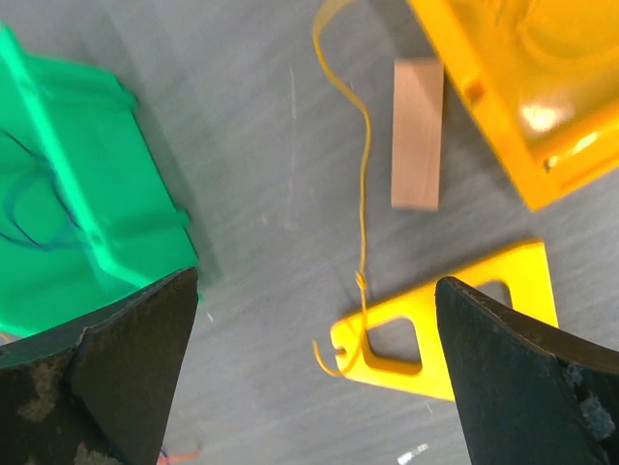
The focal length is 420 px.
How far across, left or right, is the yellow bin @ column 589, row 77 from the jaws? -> right by 131 mm
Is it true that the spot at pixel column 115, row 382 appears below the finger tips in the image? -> yes
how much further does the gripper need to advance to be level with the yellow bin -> 103 mm
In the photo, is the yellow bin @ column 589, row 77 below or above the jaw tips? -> above
